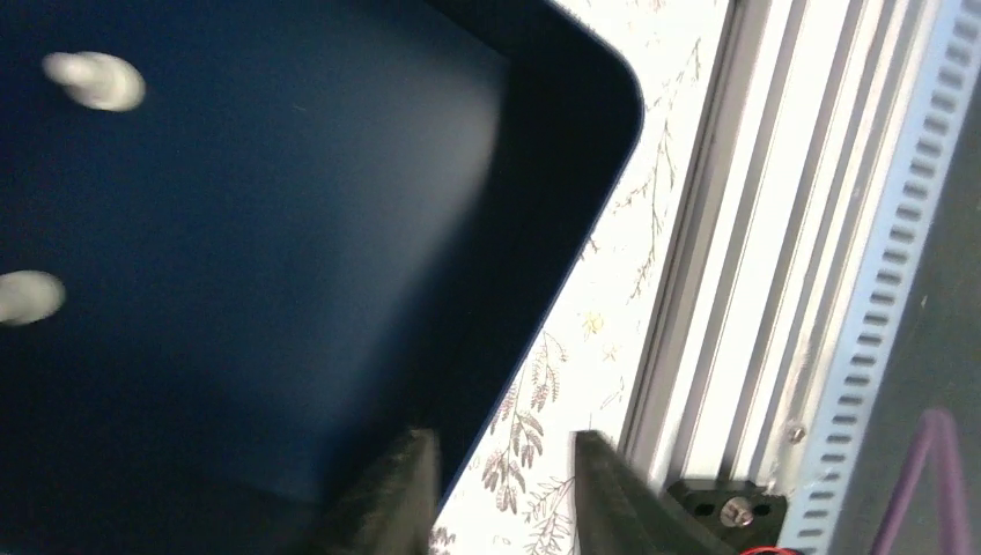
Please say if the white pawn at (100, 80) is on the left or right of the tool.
left
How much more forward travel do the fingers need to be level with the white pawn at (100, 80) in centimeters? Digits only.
7.7
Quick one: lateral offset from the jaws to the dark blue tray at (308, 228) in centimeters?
6.8 left
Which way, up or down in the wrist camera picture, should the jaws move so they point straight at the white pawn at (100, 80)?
up
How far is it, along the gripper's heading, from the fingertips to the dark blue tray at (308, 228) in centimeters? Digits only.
9.4
